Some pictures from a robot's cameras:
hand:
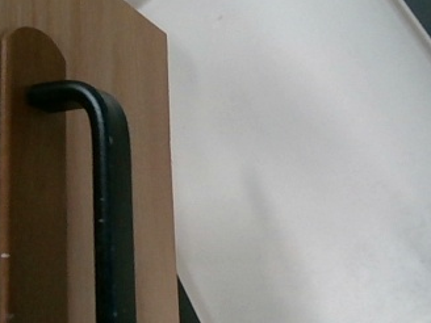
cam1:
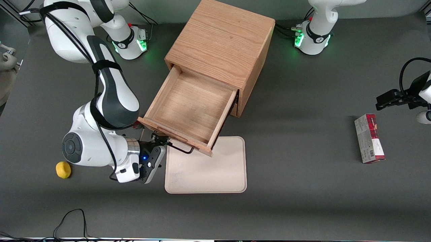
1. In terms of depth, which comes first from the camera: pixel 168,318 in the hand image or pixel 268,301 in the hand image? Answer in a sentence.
Between pixel 168,318 in the hand image and pixel 268,301 in the hand image, the one more in the foreground is pixel 168,318 in the hand image.
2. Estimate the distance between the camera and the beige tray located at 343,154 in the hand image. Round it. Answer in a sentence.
The range from the camera to the beige tray located at 343,154 in the hand image is 39 cm.
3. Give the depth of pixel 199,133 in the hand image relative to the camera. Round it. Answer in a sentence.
Pixel 199,133 in the hand image is at a depth of 44 cm.
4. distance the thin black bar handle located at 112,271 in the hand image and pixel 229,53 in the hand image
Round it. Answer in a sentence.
From the thin black bar handle located at 112,271 in the hand image to pixel 229,53 in the hand image it is 33 cm.
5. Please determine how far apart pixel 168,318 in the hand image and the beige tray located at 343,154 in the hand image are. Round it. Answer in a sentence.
A string stretched from pixel 168,318 in the hand image to the beige tray located at 343,154 in the hand image would measure 22 cm.
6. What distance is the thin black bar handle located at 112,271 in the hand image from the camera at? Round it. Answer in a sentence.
Measured from the camera, the thin black bar handle located at 112,271 in the hand image is 14 cm away.
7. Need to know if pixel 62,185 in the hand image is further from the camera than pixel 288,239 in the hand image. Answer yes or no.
no
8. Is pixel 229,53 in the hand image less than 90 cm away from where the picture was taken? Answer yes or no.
yes
